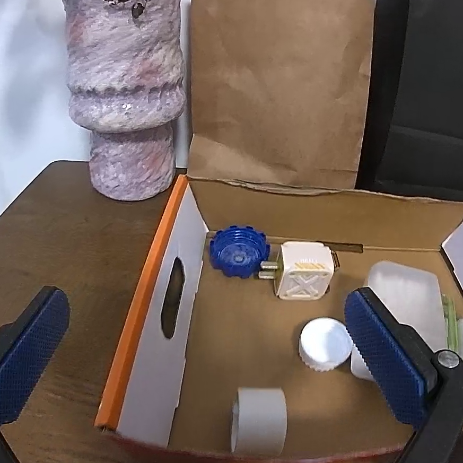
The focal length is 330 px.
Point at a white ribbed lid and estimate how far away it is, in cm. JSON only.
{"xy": [325, 343], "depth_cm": 20.4}
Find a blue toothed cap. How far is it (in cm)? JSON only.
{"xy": [238, 252], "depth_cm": 27.8}
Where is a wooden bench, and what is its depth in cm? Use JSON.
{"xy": [38, 239], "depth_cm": 31.2}
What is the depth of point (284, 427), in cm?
13.3
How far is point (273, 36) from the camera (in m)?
0.306
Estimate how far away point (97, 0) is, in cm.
24.0
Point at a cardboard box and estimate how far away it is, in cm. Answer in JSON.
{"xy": [150, 313], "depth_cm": 17.7}
